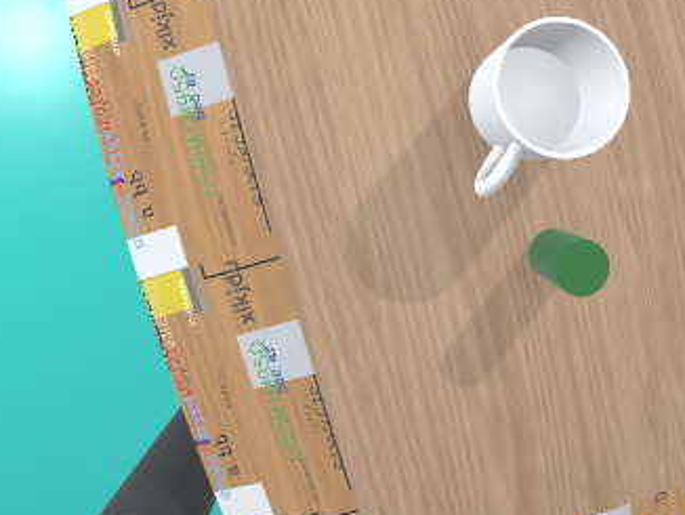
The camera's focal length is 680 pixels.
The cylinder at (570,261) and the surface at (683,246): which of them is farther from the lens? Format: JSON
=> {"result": "surface at (683,246)"}
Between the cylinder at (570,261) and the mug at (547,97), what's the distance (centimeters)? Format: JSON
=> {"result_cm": 12.8}
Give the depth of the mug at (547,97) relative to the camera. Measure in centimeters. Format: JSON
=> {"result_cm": 45.6}
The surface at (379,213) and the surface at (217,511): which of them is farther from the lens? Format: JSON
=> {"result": "surface at (217,511)"}
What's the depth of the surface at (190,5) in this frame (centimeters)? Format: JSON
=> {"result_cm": 46.2}
